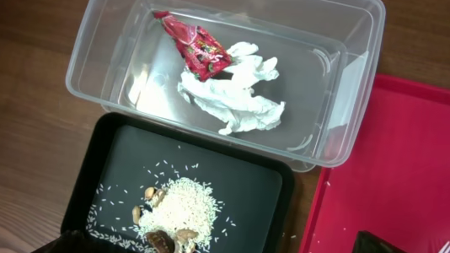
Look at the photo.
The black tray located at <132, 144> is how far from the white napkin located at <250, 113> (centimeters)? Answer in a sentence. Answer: In the real scene, the white napkin located at <250, 113> and the black tray located at <132, 144> are separated by 17 cm, point to point.
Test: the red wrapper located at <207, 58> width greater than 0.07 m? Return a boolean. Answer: false
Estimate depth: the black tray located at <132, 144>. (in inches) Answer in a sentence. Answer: The black tray located at <132, 144> lies at roughly 15 in from the camera.
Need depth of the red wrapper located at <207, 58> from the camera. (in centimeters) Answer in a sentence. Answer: The distance between the lens and the red wrapper located at <207, 58> is 36 cm.
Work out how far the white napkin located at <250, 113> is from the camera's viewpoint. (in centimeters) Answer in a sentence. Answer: The white napkin located at <250, 113> sits 35 cm from the camera.
